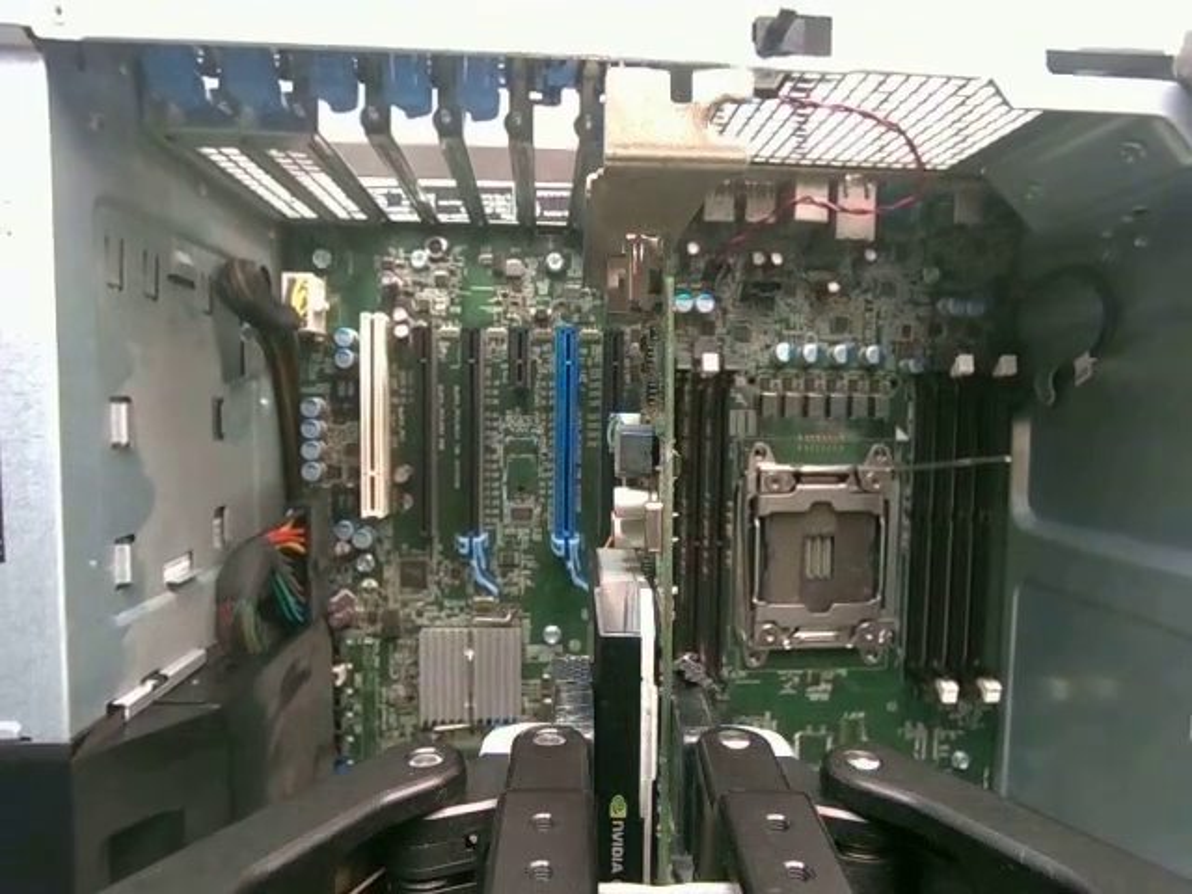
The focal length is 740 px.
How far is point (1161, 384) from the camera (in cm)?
25.7
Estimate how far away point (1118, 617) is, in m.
0.276
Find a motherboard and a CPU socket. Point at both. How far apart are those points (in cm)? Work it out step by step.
Motherboard: at (822, 371), depth ≈ 33.0 cm
CPU socket: at (816, 526), depth ≈ 33.2 cm
Difference in the image plane ≈ 7.0 cm
Depth difference = 33.2 - 33.0 = 0.2 cm
Straight-line distance = sqrt(difference in the image plane^2 + depth difference^2) = sqrt(7.0^2 + 0.2^2) = 7.0 cm
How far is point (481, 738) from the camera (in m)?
0.325
